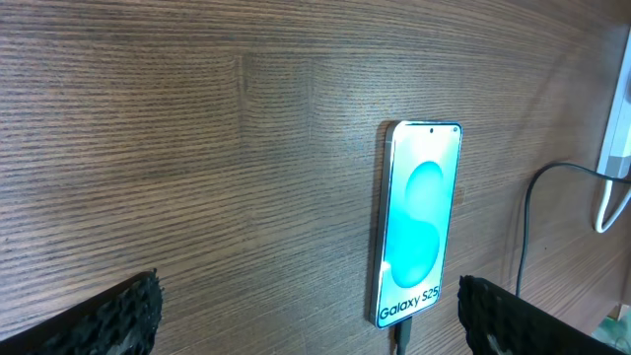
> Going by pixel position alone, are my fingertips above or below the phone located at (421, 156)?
below
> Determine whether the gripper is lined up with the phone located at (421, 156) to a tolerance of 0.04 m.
no
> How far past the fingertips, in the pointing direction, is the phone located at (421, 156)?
around 12 cm
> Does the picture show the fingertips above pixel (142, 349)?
yes
